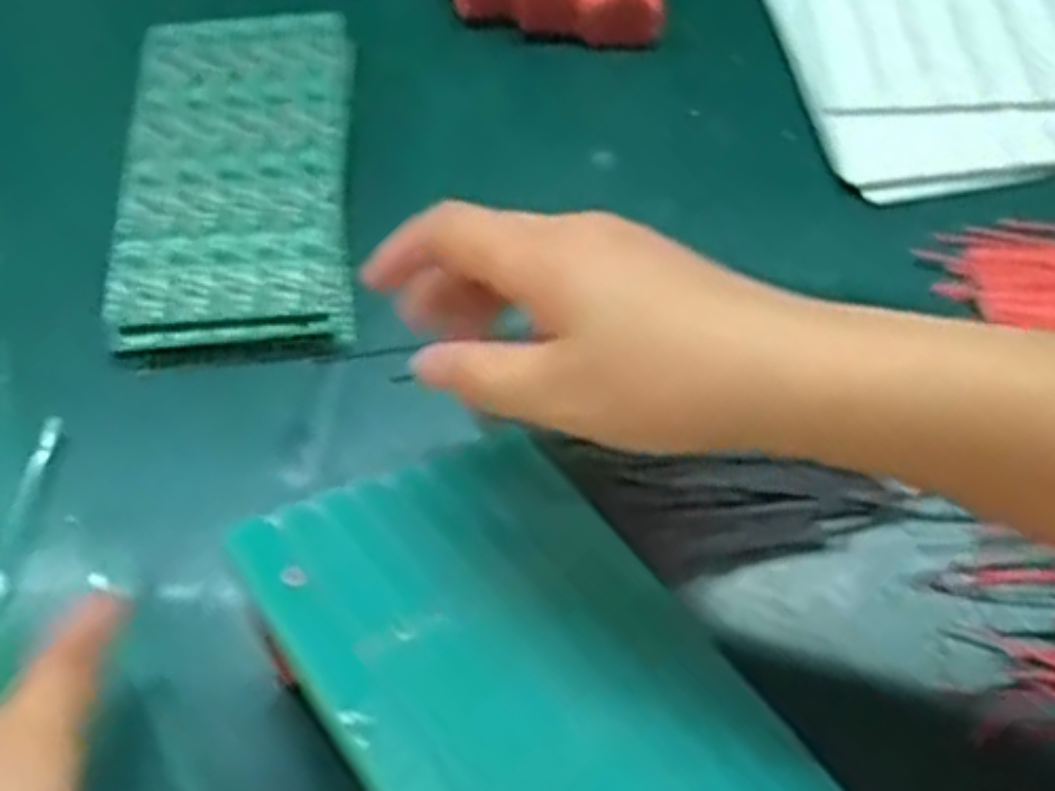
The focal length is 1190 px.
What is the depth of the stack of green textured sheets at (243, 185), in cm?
57.0
